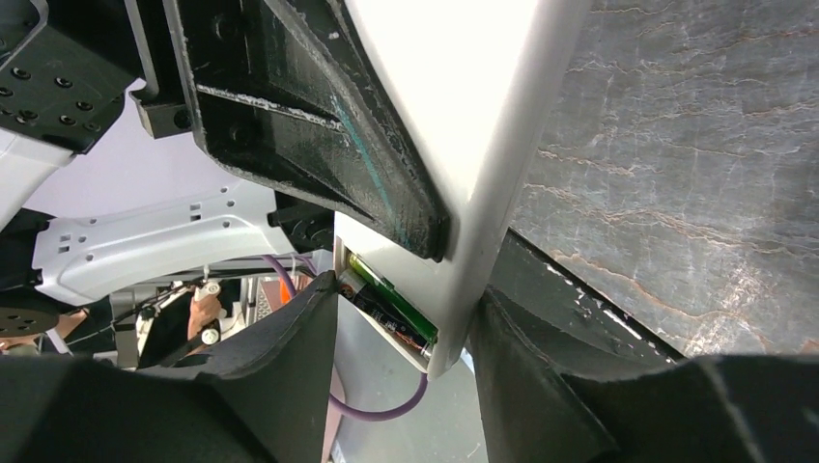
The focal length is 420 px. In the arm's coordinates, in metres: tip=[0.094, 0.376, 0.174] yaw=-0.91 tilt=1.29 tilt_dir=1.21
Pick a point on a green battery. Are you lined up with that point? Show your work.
Green battery: pixel (416, 320)
Going straight down, the gripper lands at: (403, 280)
Offset right in the image ≈ 0.021 m
Offset up in the image ≈ -0.011 m
Image right, in the arm's axes = (cos(yaw), sin(yaw)) = (cos(-0.91), sin(-0.91)) = (0.614, -0.790)
Image up, in the arm's axes = (-sin(yaw), cos(yaw)) = (0.790, 0.614)
Move = offset right * image right + offset up * image up = 0.021 * (0.614, -0.790) + (-0.011) * (0.790, 0.614) = (0.004, -0.023) m
Target = tip + move = (0.094, 0.376) + (0.004, -0.023) = (0.098, 0.353) m
Distance to move = sqrt(0.004^2 + (-0.023)^2) = 0.023 m
Lined up (within 0.02 m)? 0.023 >= 0.02, so no
